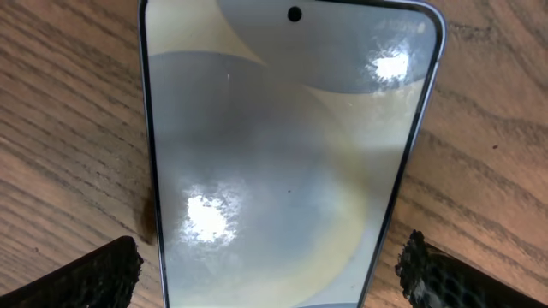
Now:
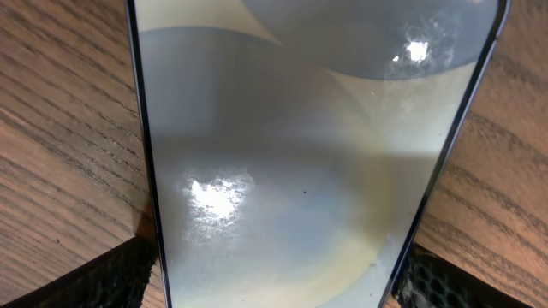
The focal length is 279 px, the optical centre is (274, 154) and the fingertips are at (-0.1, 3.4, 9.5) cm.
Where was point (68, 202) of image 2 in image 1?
[45, 211]
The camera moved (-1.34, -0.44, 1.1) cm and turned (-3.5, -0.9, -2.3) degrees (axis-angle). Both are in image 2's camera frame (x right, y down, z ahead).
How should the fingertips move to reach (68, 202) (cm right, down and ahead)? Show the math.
In image 1: (45, 211)
Lens distortion: small
Corrected for the turn = (45, 211) rotated by (3.5, 0.9, 2.3) degrees = (53, 184)
Disparity in y = 184 − 202 = -18 px
Pixels from centre = 184 − 154 = 30 px
Depth = (focal length × move down − pixels from centre × move ahead) ÷ disparity = (279 × (-0.44) − 30 × 1.1) ÷ (-18) = (-122.76 − 33) ÷ (-18) = -155.76 ÷ (-18) = 8.7 cm
Right of the camera = (x − centre x) × depth ÷ focal length = (68 − 274) × 8.7 ÷ 279 = -6.4 cm
Down from the camera = (y − centre y) × depth ÷ focal length = (202 − 154) × 8.7 ÷ 279 = 1.5 cm
Offset = (right, down, depth) − fingertips = (-6.4, 1.5, 8.7) − (-0.1, 3.4, 9.5) = (-6.3, -1.9, -0.8) cm
Would closing now pinch that exact spot? no
